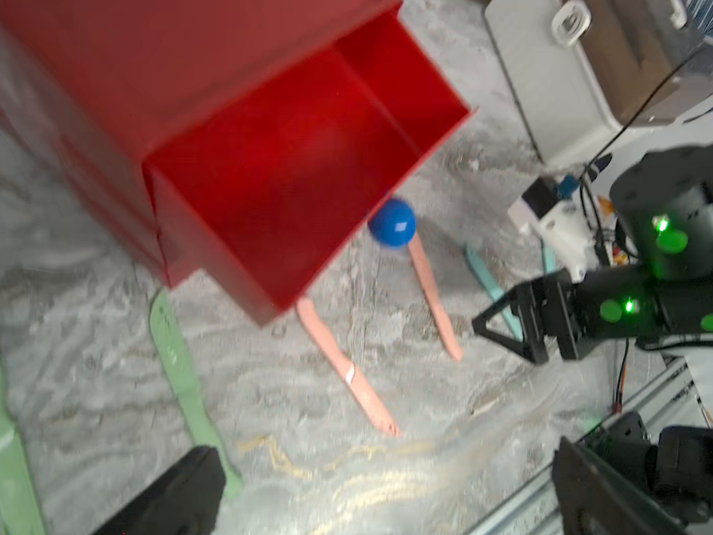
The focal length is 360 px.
- The green knife at (19, 516) closer than 30 in to the fingertips? (yes/no)
- Yes
